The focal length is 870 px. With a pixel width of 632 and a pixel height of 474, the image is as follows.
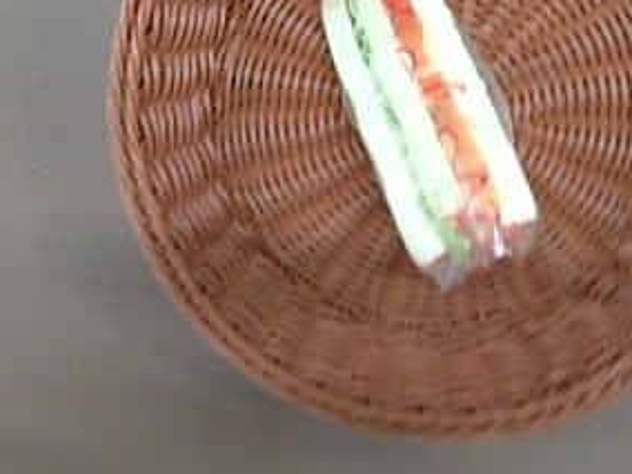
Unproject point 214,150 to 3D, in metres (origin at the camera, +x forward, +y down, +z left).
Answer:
(0.422, -0.042, 0.049)

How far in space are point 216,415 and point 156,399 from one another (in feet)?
0.110

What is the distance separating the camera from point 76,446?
470 millimetres

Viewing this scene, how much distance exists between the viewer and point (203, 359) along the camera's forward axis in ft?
1.490

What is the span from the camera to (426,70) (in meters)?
0.333

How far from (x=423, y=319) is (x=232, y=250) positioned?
0.327 ft

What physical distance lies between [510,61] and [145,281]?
0.695 ft

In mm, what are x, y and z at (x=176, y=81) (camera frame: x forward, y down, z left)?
(397, -71, 63)

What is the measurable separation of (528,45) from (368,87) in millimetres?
91

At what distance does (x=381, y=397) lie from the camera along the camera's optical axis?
15.71 inches

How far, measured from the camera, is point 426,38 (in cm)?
33.9

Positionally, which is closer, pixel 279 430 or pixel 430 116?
pixel 430 116

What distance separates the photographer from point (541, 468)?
44.6cm

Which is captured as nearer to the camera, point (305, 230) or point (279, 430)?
point (305, 230)

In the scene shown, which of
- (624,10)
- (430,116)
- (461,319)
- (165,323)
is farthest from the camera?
(165,323)

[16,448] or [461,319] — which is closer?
[461,319]

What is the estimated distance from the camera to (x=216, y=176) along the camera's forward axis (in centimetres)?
42.1

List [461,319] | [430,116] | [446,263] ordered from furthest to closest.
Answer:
[461,319] > [430,116] > [446,263]

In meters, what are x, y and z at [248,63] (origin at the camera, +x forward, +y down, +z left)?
(0.411, -0.081, 0.032)

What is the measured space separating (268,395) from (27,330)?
0.134 m

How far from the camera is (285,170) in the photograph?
16.43 inches

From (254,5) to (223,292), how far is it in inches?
5.28

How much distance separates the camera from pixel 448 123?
0.318 meters
